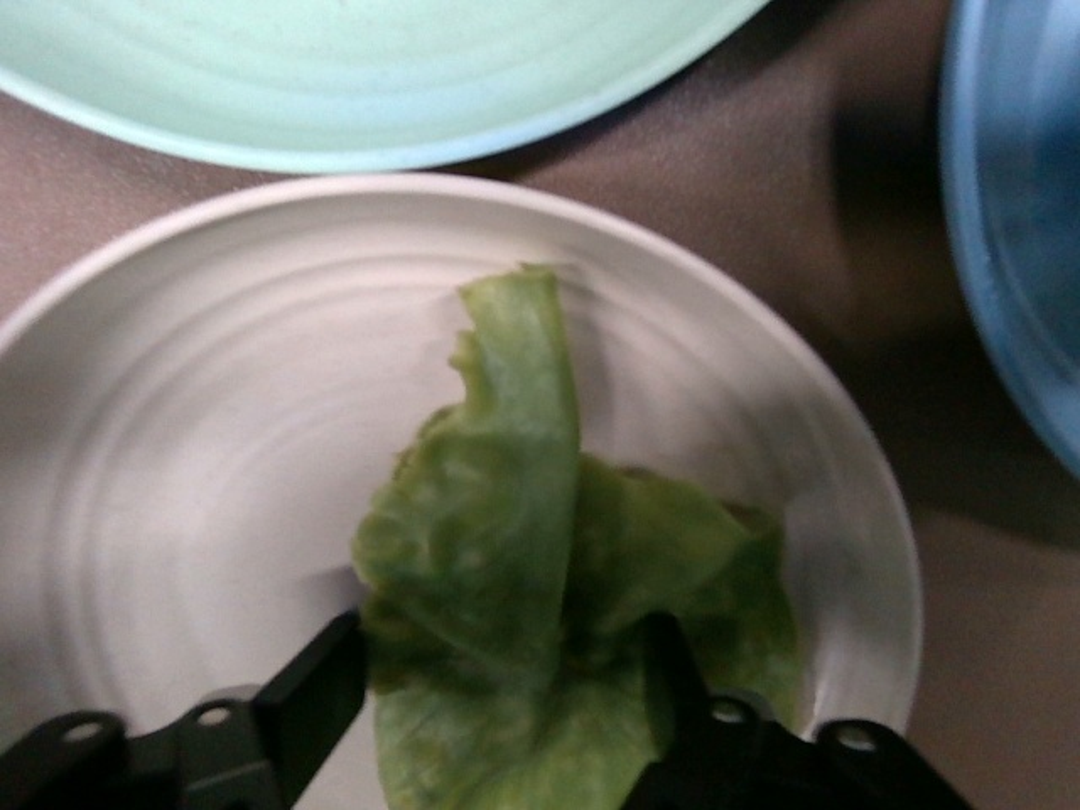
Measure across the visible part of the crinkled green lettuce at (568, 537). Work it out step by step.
Real size ≈ 8.1 cm
Endpoints: (356, 563), (760, 514)
Size in the image = √((760 − 356)² + (563 − 514)²) = 407 px
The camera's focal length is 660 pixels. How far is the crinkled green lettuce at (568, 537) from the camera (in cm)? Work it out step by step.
Distance from the camera = focal length × real size / size in the image = 660 × 8.1 / 407 = 13.1 cm
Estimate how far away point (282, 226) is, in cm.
10.9
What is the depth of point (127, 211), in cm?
12.5
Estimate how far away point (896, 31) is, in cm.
11.8
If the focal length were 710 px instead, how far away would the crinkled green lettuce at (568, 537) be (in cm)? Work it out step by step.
Distance from the camera = focal length × real size / size in the image = 710 × 8.1 / 407 = 14.1 cm
